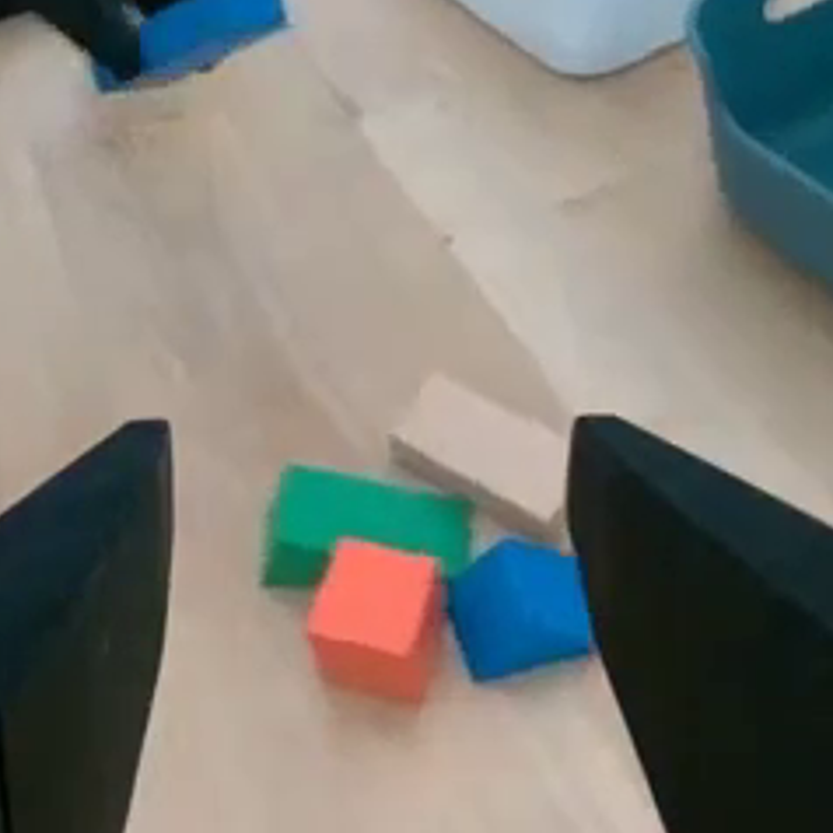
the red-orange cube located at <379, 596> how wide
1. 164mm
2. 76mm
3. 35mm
3

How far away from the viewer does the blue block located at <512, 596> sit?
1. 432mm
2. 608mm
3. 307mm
3

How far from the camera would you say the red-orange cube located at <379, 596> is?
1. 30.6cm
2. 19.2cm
1

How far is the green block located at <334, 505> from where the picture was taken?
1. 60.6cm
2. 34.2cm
2

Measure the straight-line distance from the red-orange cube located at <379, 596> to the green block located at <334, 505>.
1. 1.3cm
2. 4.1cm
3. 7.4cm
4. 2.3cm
2

